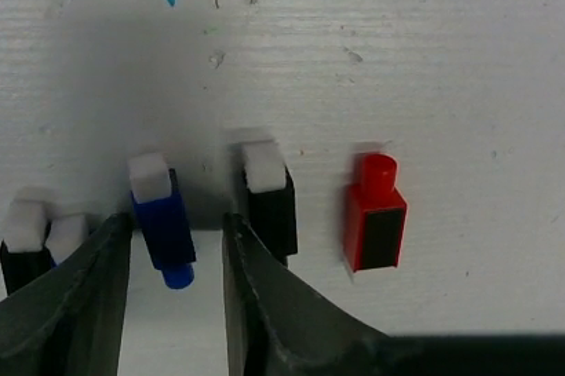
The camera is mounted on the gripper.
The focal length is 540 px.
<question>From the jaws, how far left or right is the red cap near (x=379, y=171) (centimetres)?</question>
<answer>Right by 5.2 centimetres.</answer>
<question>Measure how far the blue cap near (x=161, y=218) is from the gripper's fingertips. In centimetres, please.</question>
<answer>Roughly 1.3 centimetres.</answer>
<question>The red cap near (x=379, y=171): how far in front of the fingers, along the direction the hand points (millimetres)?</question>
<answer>Roughly 6 millimetres.</answer>
